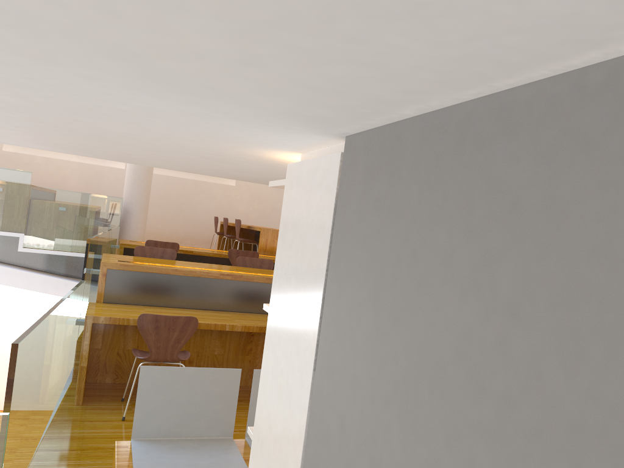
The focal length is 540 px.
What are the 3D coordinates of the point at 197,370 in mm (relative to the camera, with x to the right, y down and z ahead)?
(-523, 626, 2474)

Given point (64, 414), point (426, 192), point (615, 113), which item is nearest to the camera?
point (615, 113)

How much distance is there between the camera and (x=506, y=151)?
600 mm

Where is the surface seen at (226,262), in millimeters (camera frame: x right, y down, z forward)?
(-1192, 397, 7580)

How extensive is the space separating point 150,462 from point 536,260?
2081 mm

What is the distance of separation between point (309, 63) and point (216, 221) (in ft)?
32.0

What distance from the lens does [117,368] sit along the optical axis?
4.15 m

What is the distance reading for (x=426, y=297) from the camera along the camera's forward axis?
713 mm

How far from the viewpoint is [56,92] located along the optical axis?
0.97 metres

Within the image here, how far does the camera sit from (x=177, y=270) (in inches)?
169

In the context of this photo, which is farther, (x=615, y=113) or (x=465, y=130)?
(x=465, y=130)

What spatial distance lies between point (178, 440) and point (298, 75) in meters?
2.18

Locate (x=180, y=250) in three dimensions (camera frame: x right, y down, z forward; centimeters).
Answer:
(-162, 21, 664)

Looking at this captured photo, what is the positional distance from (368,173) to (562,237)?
45 cm

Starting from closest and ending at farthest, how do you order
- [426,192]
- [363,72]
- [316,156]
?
[363,72] < [426,192] < [316,156]

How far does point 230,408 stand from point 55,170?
9.01 meters

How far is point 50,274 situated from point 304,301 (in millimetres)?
6700

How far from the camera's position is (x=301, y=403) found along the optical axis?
1.09m

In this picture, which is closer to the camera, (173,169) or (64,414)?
(173,169)

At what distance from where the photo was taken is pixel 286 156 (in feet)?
4.78

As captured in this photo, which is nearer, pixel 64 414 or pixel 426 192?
pixel 426 192

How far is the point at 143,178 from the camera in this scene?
8.86m

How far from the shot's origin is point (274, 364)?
4.21ft
